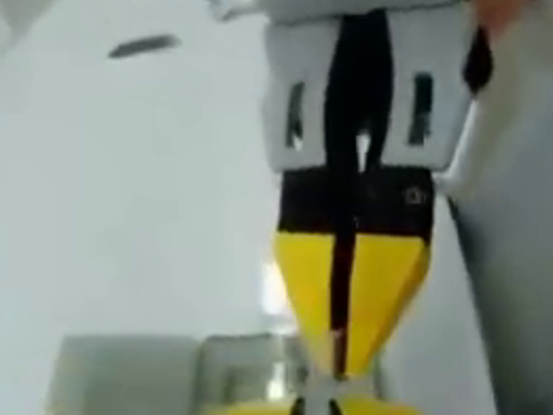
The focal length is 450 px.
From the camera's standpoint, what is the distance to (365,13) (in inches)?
5.90

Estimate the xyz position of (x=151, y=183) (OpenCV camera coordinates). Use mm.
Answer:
(-135, -26, 472)

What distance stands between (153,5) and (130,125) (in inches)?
16.40

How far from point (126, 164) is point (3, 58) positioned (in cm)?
65.9

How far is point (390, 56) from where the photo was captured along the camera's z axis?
163 mm

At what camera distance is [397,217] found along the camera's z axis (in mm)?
133

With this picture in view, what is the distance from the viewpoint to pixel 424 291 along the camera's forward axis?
0.335 meters

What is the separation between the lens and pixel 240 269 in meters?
0.381

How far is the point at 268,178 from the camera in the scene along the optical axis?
44.5 cm

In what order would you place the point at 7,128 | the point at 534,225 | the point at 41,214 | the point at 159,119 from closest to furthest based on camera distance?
the point at 534,225 → the point at 41,214 → the point at 159,119 → the point at 7,128

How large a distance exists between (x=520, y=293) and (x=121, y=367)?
312mm

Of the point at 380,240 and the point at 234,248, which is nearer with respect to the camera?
the point at 380,240

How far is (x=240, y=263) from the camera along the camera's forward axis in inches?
15.15

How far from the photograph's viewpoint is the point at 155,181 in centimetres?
47.3

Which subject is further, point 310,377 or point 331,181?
point 310,377

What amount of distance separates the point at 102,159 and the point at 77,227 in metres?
0.104

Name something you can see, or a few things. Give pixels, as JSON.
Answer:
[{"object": "divider", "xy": [331, 386]}]

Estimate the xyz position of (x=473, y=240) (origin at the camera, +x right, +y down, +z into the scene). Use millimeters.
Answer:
(169, 28, 360)
